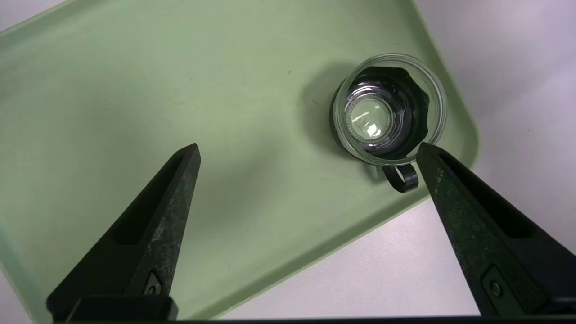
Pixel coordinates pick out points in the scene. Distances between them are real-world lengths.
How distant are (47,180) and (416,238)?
0.312m

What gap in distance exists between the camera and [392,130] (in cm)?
23.8

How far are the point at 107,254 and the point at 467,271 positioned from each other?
0.336 feet

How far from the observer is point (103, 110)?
235mm

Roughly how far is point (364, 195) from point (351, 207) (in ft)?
0.050

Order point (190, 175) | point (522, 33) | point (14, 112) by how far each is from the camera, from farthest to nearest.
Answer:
point (522, 33) → point (14, 112) → point (190, 175)

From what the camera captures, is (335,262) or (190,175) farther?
(335,262)

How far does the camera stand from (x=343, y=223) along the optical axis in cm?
24.7

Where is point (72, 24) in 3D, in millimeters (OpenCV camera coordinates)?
(-173, -110, 233)

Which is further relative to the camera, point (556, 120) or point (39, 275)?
point (556, 120)

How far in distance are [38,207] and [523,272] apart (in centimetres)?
30.5

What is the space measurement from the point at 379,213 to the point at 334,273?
0.211 ft

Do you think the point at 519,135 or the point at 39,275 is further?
the point at 519,135

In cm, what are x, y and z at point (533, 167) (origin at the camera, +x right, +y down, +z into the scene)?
(22.4, 0.6, 26.0)

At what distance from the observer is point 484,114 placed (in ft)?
0.841

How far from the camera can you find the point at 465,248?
0.090 metres

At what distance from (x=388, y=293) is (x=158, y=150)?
231 mm

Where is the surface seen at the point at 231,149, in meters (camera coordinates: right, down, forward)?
(-0.045, -0.009, 0.241)

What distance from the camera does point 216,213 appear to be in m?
0.241

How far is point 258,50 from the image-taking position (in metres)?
0.241

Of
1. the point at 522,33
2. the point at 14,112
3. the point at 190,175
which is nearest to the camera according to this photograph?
the point at 190,175

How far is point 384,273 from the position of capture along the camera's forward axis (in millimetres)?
251

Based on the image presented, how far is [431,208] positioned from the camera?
25.4 centimetres
